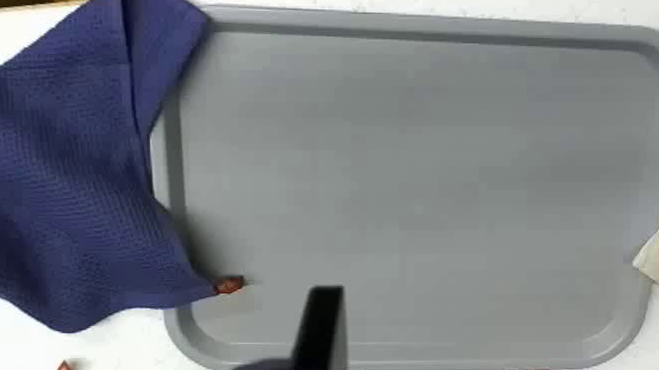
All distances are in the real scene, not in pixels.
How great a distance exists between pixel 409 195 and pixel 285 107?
0.121m

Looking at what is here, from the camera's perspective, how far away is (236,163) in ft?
1.903

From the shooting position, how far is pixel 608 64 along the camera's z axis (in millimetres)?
554

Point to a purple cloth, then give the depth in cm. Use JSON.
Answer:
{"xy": [49, 179], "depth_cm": 54.6}

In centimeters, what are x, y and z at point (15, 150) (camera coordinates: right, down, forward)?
(-21.9, -2.3, 54.3)

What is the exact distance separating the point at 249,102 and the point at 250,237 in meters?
0.112

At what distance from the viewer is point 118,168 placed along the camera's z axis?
1.867 ft

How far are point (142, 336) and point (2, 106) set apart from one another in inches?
8.53

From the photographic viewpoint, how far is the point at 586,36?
1.768 feet

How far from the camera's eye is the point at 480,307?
24.71 inches

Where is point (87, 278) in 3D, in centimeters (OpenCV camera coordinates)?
(-18.7, 7.4, 58.9)

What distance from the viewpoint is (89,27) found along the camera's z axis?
1.752ft

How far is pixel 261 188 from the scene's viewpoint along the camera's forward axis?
58.7cm

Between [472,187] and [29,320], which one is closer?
[472,187]

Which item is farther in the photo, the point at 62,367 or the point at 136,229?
the point at 62,367

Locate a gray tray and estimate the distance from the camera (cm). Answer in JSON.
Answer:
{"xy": [410, 159], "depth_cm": 58.0}

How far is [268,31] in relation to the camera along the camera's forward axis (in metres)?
0.544

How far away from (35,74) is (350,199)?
0.804ft

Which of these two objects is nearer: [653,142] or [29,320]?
[653,142]
